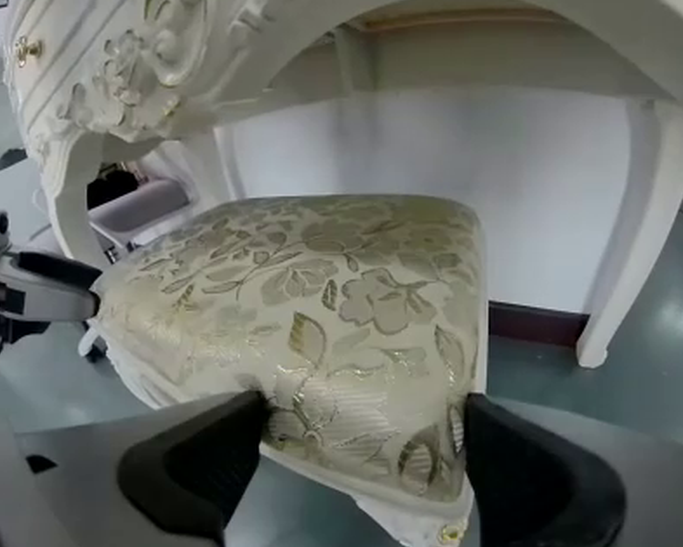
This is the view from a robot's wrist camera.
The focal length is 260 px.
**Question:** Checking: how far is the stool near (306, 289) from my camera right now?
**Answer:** Somewhere near 12 centimetres.

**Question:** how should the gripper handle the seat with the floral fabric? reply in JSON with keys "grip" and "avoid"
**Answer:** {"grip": "hold the seat firmly by its edge or frame and move it slowly", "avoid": "snagging the fabric or bumping the white furniture legs"}

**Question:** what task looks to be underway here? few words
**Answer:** moving a seat at a white desk

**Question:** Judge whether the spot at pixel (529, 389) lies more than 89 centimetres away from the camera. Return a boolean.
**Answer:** false

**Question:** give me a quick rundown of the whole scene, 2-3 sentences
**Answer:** A padded seat with shiny floral fabric sits in front of an ornate white piece of furniture with carved flowers and curved legs. The gripper's dark-tipped jaws are at the near end of the seat, and another gripper-like device is at the left edge. The floor is a smooth grey-green, with a white wall and dark baseboard behind.

